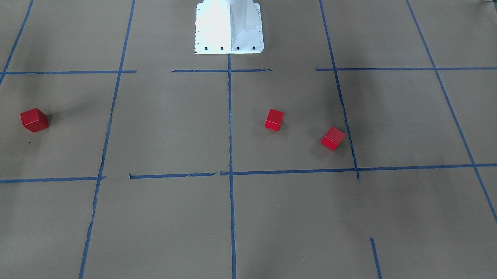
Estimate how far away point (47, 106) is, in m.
0.899
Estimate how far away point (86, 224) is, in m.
0.756
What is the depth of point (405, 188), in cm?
84.3
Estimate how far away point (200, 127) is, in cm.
89.5
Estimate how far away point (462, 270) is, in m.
0.752
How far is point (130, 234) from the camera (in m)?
0.753
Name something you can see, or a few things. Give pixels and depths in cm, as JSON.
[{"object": "red block", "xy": [274, 120], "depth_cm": 86.2}, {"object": "white central pedestal column", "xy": [222, 26], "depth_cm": 100.2}]
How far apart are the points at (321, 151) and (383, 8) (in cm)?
77.8
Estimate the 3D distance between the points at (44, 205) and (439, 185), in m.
1.200
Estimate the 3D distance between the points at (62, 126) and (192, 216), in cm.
52.9
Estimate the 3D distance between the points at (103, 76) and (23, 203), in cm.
47.0
